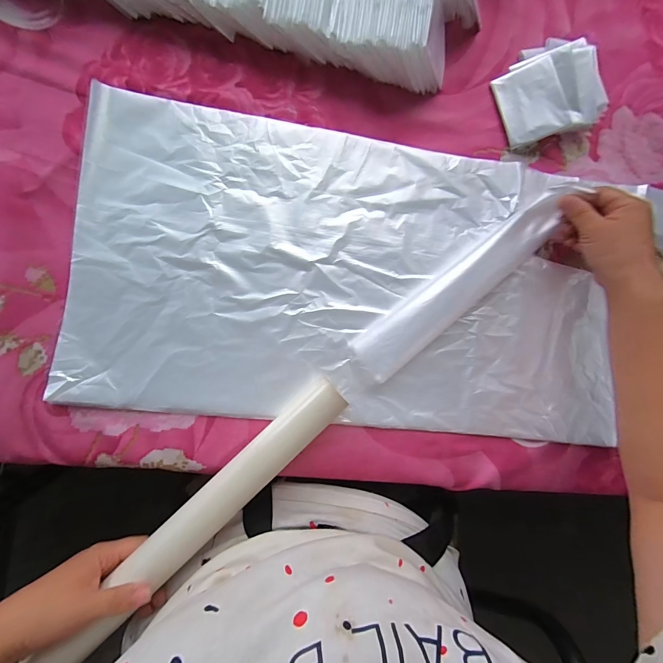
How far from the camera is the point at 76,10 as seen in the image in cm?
31.9

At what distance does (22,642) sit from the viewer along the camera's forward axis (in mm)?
236

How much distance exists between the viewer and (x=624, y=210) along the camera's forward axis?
1.016ft

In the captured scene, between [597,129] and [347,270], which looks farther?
[597,129]

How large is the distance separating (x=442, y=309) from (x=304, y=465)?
0.705 ft

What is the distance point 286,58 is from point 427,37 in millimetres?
146

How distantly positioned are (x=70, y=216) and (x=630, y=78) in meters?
0.646

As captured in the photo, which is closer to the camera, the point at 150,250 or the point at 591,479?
the point at 150,250

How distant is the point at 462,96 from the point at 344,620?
1.632 ft

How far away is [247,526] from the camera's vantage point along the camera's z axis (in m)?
0.317

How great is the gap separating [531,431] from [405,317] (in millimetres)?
198

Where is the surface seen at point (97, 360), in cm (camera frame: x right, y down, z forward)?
(-22.6, 2.8, 31.1)

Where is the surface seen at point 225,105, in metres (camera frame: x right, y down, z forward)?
(-0.110, -0.235, 0.335)

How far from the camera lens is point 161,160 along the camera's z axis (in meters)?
0.321

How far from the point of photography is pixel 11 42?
312 millimetres

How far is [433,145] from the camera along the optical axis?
36.5 centimetres

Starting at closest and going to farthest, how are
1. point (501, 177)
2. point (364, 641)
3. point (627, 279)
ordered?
point (364, 641), point (627, 279), point (501, 177)

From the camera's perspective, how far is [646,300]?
0.282 metres

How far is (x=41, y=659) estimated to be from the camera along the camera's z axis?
0.915 ft

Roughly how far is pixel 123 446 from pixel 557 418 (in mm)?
461

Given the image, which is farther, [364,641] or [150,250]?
[150,250]

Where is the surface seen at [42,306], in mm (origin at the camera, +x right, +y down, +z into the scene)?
(-275, -24, 306)

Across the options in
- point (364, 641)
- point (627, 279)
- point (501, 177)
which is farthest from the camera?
point (501, 177)
